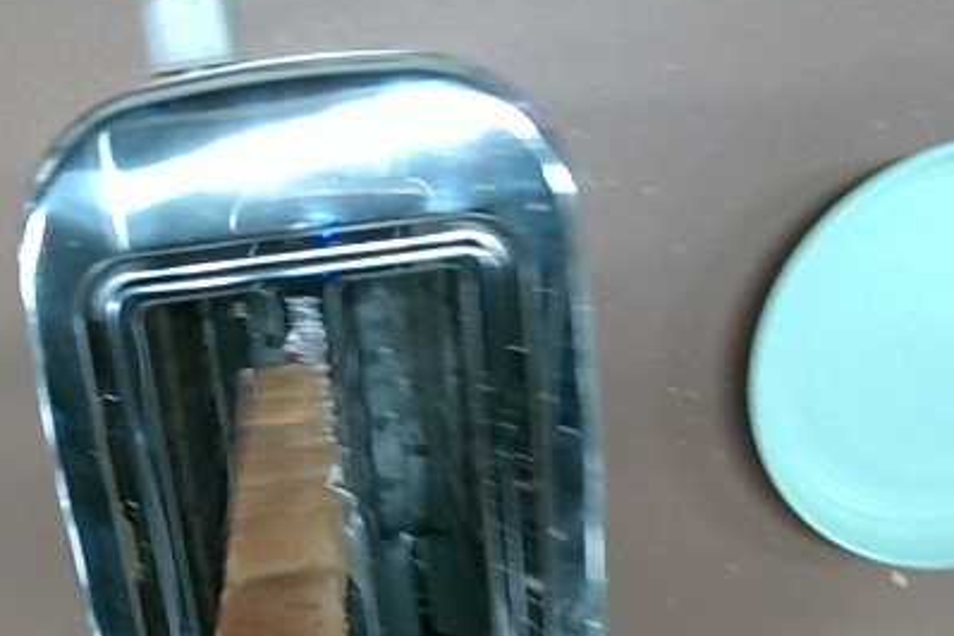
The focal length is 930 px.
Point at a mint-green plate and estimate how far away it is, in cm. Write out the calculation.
Location: (928, 355)
Opposite edges: (927, 151), (927, 565)
Size in the image = 565 - 151 = 414 px
Actual size ~ 19.6 cm
Distance = focal length * actual size / size in the image = 930 * 19.6 / 414 = 44.0 cm
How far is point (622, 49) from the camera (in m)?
0.40
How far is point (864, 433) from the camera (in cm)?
44.4
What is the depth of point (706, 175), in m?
0.41
